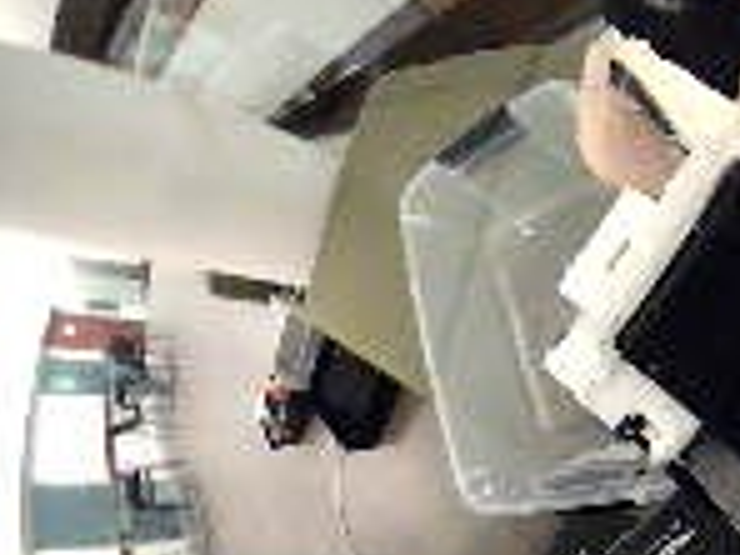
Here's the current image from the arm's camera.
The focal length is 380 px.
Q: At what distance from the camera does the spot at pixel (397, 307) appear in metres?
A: 0.83 m
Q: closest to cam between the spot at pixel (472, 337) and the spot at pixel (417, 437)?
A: the spot at pixel (472, 337)
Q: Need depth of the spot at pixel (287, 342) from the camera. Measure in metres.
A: 1.85 m
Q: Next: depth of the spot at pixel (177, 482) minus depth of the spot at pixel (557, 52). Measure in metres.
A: 3.80 m
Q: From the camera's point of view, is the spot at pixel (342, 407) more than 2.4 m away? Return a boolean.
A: false
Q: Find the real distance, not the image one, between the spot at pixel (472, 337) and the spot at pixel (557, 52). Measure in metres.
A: 0.57 m
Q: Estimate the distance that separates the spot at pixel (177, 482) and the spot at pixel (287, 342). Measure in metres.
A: 4.09 m
